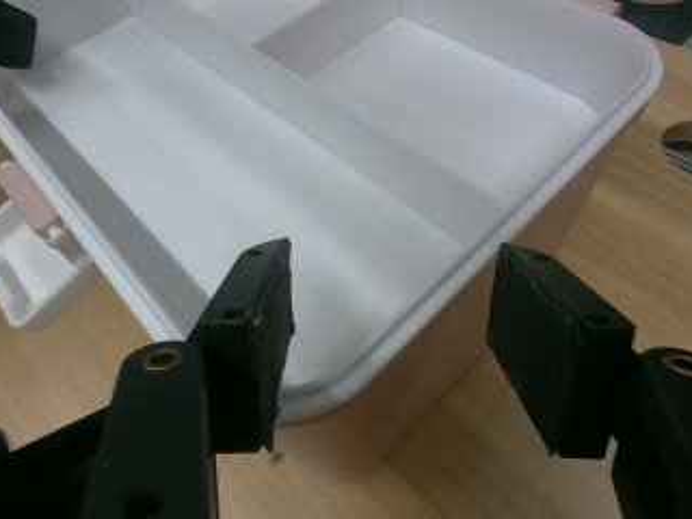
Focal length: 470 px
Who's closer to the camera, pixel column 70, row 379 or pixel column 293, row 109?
Pixel column 293, row 109.
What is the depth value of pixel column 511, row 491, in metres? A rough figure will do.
0.19 m.
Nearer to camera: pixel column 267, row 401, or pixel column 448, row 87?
Pixel column 267, row 401.
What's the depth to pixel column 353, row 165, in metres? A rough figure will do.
0.20 m.
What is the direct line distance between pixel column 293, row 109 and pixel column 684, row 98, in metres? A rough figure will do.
0.27 m.
